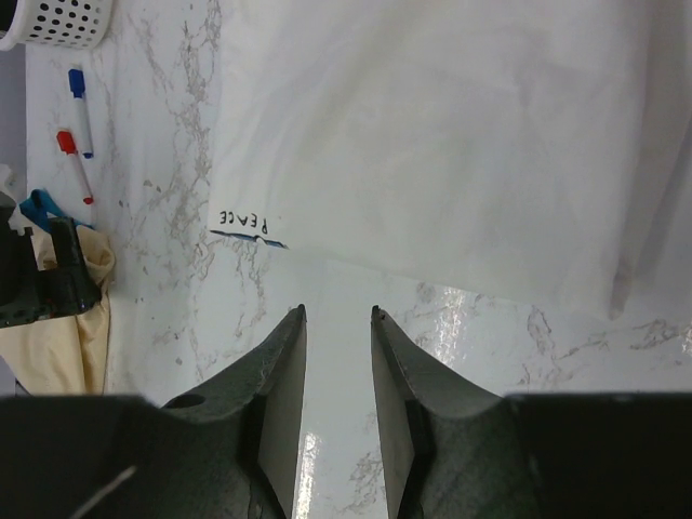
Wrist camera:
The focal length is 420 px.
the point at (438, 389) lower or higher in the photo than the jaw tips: Lower
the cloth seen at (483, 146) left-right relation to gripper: Right
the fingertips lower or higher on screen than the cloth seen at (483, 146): Lower
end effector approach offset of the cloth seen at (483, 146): 3.0 inches
